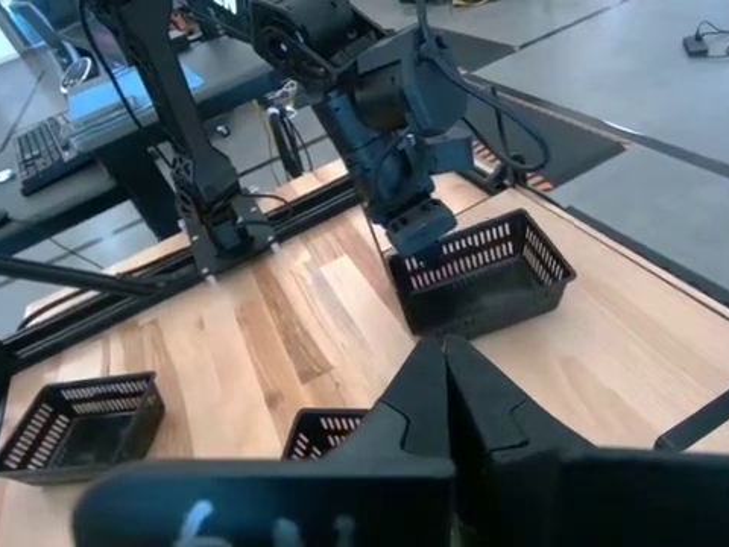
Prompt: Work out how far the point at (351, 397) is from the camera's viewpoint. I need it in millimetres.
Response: 521 millimetres

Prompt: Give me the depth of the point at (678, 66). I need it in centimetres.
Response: 261.5 centimetres

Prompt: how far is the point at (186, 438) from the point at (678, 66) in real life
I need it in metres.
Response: 3.115 metres

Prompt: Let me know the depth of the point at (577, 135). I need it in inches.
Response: 93.6 inches

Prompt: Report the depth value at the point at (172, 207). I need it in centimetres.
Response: 113.7 centimetres

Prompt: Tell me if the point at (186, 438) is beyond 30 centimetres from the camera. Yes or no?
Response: Yes

